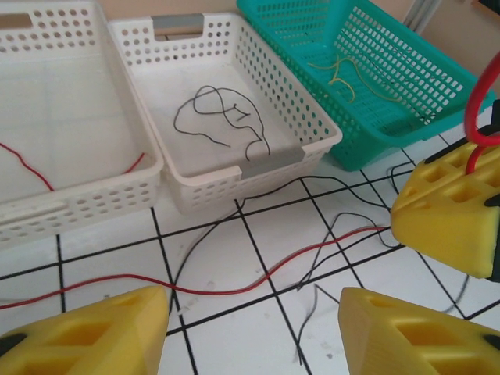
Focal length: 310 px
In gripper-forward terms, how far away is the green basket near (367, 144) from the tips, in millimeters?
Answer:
289 millimeters
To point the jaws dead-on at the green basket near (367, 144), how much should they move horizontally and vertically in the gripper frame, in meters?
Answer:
right: 0.141 meters; down: 0.045 meters
